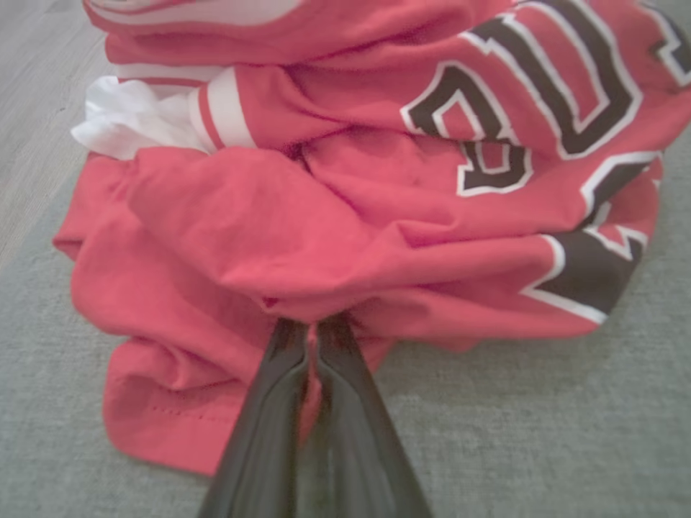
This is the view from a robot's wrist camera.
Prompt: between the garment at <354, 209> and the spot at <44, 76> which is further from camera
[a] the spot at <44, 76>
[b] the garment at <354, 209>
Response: [a]

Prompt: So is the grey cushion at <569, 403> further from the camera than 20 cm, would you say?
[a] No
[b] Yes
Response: [a]

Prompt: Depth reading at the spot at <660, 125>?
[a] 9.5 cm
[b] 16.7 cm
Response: [a]

